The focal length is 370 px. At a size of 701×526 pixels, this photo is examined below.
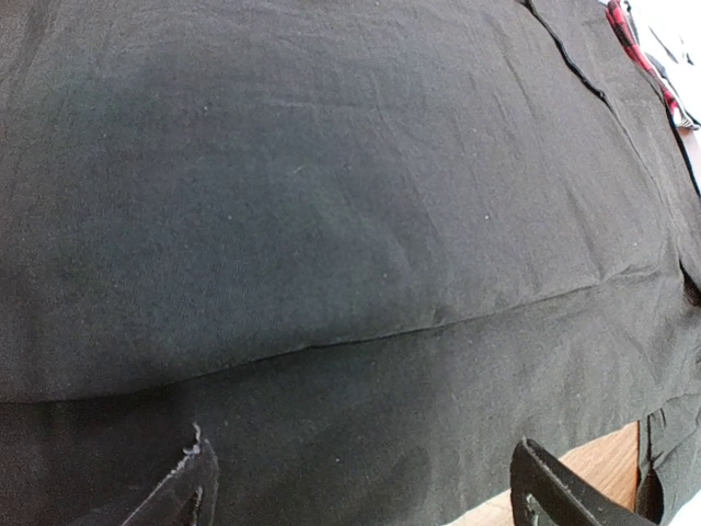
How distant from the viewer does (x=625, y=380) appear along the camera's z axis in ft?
0.612

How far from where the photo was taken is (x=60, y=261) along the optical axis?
0.101m

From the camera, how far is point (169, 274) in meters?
0.113

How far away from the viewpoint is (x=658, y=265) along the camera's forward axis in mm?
223

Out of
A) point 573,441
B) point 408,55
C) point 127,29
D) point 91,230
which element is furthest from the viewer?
point 408,55

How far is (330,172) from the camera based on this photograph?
0.148 metres

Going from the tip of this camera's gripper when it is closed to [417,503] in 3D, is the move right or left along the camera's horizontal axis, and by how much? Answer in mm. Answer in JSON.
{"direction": "right", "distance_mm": 22}

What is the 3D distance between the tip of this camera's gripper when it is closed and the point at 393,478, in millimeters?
43

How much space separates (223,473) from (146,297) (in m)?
0.064

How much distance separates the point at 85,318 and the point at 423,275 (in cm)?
12.8

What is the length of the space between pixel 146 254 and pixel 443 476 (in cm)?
14.1

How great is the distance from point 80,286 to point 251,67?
119 millimetres

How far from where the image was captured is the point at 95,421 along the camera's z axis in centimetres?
9.1

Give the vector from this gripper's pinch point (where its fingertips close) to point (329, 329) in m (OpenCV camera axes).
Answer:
(-0.012, -0.034, 0.036)

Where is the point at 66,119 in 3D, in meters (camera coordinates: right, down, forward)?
(-0.123, -0.065, 0.111)

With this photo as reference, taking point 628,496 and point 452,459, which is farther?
point 628,496

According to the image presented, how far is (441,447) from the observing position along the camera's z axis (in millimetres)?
136

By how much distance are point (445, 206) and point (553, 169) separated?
0.096 metres

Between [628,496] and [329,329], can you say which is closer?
[329,329]

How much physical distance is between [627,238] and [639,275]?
1.11 inches

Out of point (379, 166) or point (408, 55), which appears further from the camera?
point (408, 55)

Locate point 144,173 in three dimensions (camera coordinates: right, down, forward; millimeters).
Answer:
(-82, -38, 120)

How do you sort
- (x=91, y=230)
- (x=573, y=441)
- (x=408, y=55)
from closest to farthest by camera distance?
(x=91, y=230) → (x=573, y=441) → (x=408, y=55)

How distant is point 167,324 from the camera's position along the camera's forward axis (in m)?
0.107

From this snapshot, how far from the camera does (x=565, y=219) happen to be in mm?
192

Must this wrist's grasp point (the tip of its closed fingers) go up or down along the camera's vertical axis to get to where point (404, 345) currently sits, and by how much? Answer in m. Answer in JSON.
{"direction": "up", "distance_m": 0.025}

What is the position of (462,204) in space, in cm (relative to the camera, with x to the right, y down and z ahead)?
(4.9, -3.3, 16.8)
